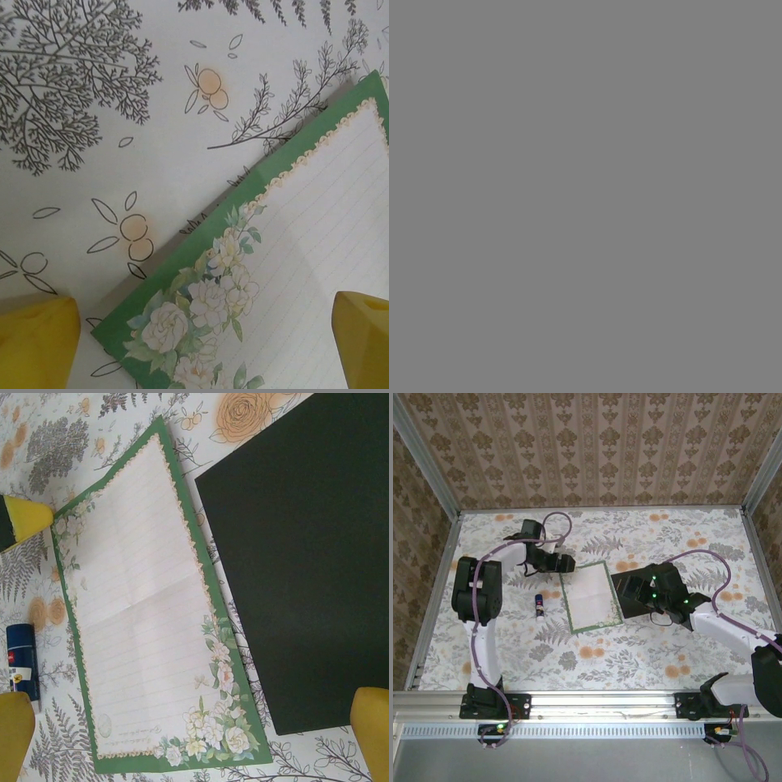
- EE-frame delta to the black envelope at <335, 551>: right: 77 millimeters, up: 16 millimeters and forward: 90 millimeters
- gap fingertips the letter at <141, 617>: 166 millimeters
